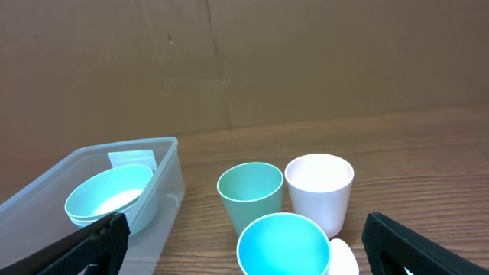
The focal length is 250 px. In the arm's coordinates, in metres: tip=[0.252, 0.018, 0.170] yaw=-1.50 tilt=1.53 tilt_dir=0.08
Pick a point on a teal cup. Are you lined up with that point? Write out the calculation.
Teal cup: at (250, 182)
Spot straight below the gripper: below the picture
Error right in the picture ≈ -0.010 m
Error up in the picture ≈ 0.199 m
Picture right, in the arm's axes = (cos(yaw), sin(yaw)) = (cos(-1.50), sin(-1.50)) = (0.071, -0.997)
Picture up, in the arm's axes = (-sin(yaw), cos(yaw)) = (0.997, 0.071)
Move = error right × picture right + error up × picture up = -0.010 × (0.071, -0.997) + 0.199 × (0.997, 0.071) = (0.198, 0.024) m
Target = tip + move = (0.252, 0.018) + (0.198, 0.024) = (0.450, 0.042) m
Distance to move = √(0.198² + 0.024²) = 0.199 m
Lined up (within 0.02 m)? 0.199 ≥ 0.02, so no
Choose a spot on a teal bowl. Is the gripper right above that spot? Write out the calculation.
Teal bowl: at (283, 248)
Spot straight below the gripper: below the picture
Error right in the picture ≈ 0.019 m
Error up in the picture ≈ 0.098 m
Picture right, in the arm's axes = (cos(yaw), sin(yaw)) = (cos(-1.50), sin(-1.50)) = (0.071, -0.997)
Picture up, in the arm's axes = (-sin(yaw), cos(yaw)) = (0.997, 0.071)
Move = error right × picture right + error up × picture up = 0.019 × (0.071, -0.997) + 0.098 × (0.997, 0.071) = (0.099, -0.012) m
Target = tip + move = (0.252, 0.018) + (0.099, -0.012) = (0.351, 0.006) m
Distance to move = √(0.099² + (-0.012)²) = 0.100 m
Lined up (within 0.02 m)? 0.100 ≥ 0.02, so no
